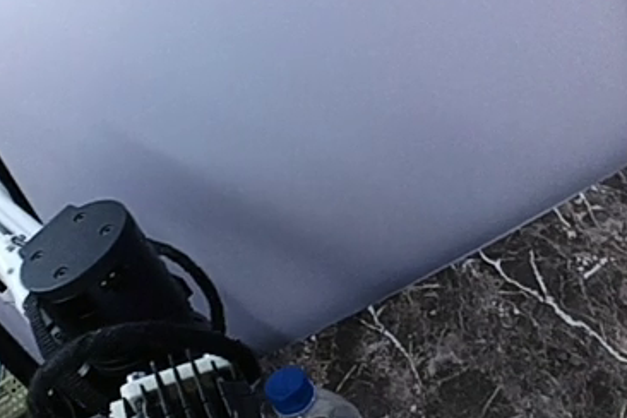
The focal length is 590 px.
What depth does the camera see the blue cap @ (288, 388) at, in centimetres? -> Approx. 38.0 cm.
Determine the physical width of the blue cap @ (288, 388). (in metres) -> Approx. 0.028 m.
